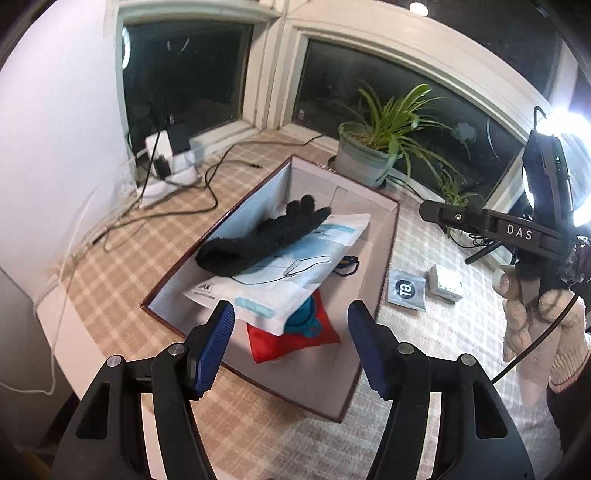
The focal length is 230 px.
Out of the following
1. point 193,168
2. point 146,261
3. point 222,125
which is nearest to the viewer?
point 146,261

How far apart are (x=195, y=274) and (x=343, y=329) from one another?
195 mm

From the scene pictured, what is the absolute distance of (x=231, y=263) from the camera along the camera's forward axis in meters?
0.21

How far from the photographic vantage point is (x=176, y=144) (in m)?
0.36

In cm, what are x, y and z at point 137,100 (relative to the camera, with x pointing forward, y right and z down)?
(28.2, -28.3, -26.7)

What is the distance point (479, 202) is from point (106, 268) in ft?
2.77

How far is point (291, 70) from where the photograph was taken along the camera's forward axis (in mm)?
482

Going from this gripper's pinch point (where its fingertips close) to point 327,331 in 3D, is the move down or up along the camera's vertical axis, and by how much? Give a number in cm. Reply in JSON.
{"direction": "down", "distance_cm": 6.1}

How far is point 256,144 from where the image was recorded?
0.55 m

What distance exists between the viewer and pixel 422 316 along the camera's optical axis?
1.021ft

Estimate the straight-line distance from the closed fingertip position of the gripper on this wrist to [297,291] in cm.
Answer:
5.4

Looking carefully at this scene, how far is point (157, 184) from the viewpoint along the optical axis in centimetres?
33.8

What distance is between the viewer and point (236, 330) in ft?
0.83

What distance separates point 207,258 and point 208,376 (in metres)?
0.15

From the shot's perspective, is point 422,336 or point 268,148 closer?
point 422,336

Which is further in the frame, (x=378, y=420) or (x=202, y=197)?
(x=202, y=197)

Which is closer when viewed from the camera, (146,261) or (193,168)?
(146,261)

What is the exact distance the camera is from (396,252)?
391 millimetres

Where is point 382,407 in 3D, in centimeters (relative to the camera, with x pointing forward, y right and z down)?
(21.6, 11.6, 20.3)

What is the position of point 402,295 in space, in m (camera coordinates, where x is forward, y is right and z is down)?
(0.327, 0.177, 0.080)

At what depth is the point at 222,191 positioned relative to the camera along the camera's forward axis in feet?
1.34

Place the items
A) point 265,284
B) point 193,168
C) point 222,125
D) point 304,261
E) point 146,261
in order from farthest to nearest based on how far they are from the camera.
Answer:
point 222,125
point 193,168
point 146,261
point 304,261
point 265,284

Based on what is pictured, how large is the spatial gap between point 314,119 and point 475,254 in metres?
0.57

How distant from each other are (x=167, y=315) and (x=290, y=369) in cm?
14.9

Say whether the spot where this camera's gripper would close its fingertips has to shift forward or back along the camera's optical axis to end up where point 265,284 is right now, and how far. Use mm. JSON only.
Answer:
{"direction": "forward", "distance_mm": 63}

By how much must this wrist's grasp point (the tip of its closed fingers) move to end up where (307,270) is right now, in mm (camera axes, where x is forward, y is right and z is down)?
(80, 15, -12)

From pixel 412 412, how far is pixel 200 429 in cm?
23.9
